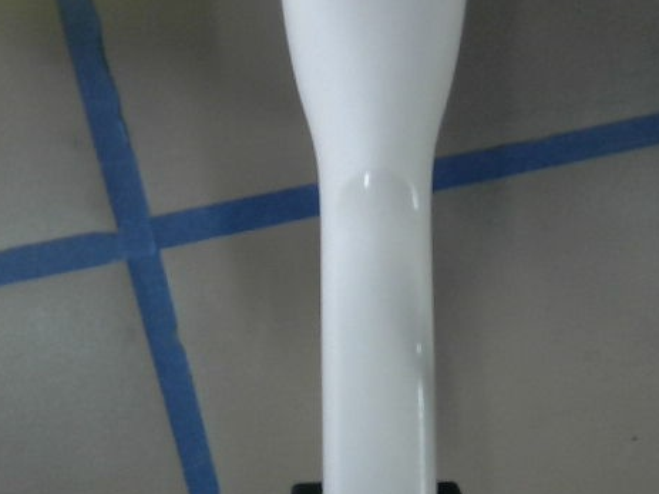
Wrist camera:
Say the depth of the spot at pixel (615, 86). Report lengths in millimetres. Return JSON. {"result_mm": 210}
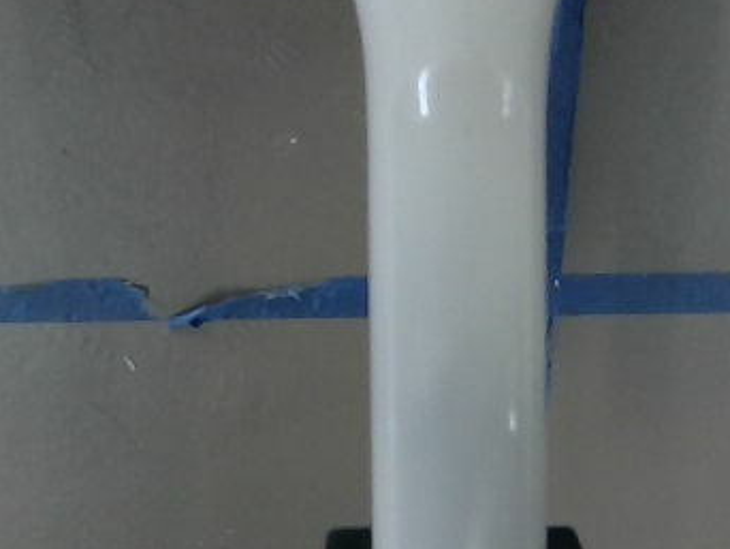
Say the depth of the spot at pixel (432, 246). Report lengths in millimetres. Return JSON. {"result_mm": 130}
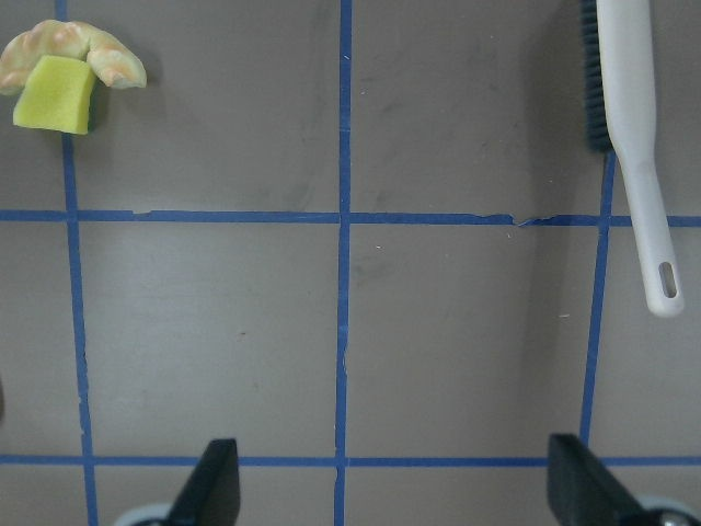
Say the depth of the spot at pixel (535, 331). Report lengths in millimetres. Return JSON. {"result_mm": 481}
